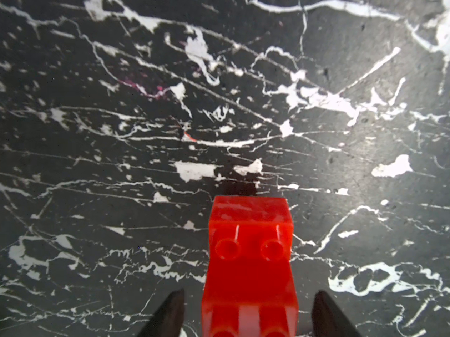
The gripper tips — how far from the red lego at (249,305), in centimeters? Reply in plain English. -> Straight-line range from the fingertips to the red lego at (249,305): 2.0 centimeters.
